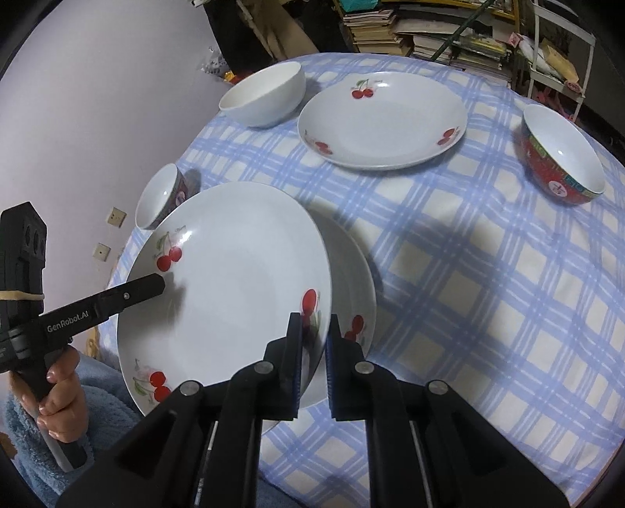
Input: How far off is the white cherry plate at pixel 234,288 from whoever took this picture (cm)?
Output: 16.6 centimetres
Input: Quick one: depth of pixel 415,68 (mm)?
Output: 253 millimetres
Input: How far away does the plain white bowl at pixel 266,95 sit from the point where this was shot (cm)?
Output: 24.4 centimetres
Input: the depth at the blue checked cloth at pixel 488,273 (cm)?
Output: 15.5 centimetres
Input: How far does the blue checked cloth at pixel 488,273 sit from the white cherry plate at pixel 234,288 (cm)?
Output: 19.8 centimetres
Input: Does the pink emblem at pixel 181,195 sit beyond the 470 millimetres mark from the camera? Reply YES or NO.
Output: NO
